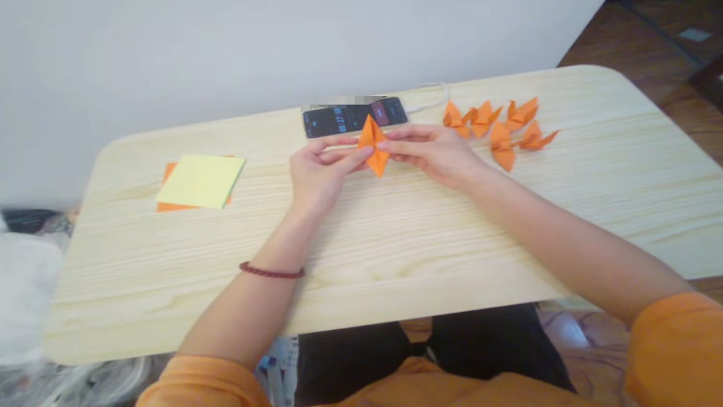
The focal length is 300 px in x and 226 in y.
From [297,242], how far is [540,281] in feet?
0.803

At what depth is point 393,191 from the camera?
0.369m

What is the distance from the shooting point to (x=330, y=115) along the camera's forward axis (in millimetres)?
430

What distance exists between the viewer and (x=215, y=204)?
0.389 metres

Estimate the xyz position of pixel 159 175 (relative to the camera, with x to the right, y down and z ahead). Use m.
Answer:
(-0.282, -0.053, 0.418)

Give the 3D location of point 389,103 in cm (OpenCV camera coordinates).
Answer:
(4.1, -19.1, 42.4)

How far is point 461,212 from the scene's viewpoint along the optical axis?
1.149 ft

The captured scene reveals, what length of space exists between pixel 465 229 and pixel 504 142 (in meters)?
0.156

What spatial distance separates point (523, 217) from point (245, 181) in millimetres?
331

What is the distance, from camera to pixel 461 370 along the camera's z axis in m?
0.430

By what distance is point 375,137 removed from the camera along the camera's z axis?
0.319 meters

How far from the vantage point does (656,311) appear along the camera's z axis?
0.241 metres

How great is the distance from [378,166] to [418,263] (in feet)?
0.481

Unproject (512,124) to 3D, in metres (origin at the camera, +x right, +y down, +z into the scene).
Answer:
(0.198, -0.139, 0.391)

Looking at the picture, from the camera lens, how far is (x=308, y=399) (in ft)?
1.394

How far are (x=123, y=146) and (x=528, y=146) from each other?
569 millimetres

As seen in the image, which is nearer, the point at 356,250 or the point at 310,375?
the point at 356,250

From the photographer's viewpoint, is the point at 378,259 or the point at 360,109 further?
the point at 360,109

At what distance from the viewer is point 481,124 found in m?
0.399

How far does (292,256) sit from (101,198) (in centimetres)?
31.7
